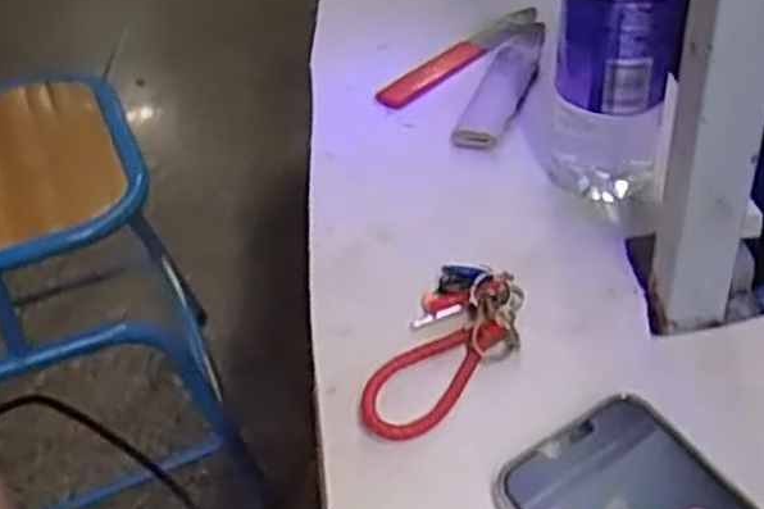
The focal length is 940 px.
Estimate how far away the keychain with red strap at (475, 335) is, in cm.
43.8
